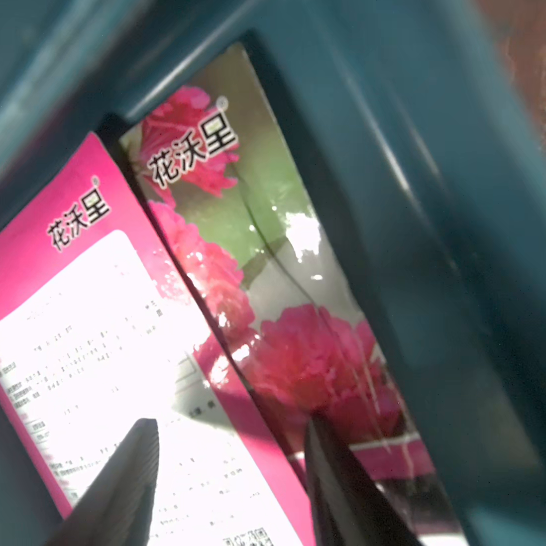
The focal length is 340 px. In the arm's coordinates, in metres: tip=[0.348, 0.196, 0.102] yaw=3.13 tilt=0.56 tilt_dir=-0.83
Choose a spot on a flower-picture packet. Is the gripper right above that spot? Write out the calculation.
Flower-picture packet: pixel (251, 270)
Spot straight below the gripper: (239, 424)
Gap right in the picture ≈ 0.004 m
Gap up in the picture ≈ 0.043 m
Picture right, in the arm's axes = (cos(yaw), sin(yaw)) = (cos(3.13), sin(3.13)) = (-1.000, 0.012)
Picture up, in the arm's axes = (-sin(yaw), cos(yaw)) = (-0.012, -1.000)
Move = gap right * picture right + gap up * picture up = 0.004 * (-1.000, 0.012) + 0.043 * (-0.012, -1.000) = (-0.005, -0.043) m
New position = tip + move = (0.348, 0.196) + (-0.005, -0.043) = (0.343, 0.153) m
Length of the move = sqrt((-0.005)^2 + (-0.043)^2) = 0.043 m
Lined up (within 0.02 m)? 0.043 >= 0.02, so no
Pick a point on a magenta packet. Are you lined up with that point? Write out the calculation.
Magenta packet: pixel (70, 311)
Spot straight below the gripper: (239, 424)
Gap right in the picture ≈ -0.059 m
Gap up in the picture ≈ 0.026 m
Picture right, in the arm's axes = (cos(yaw), sin(yaw)) = (cos(3.13), sin(3.13)) = (-1.000, 0.012)
Picture up, in the arm's axes = (-sin(yaw), cos(yaw)) = (-0.012, -1.000)
Move = gap right * picture right + gap up * picture up = -0.059 * (-1.000, 0.012) + 0.026 * (-0.012, -1.000) = (0.059, -0.027) m
New position = tip + move = (0.348, 0.196) + (0.059, -0.027) = (0.407, 0.169) m
Length of the move = sqrt(0.059^2 + (-0.027)^2) = 0.065 m
Lined up (within 0.02 m)? 0.065 >= 0.02, so no
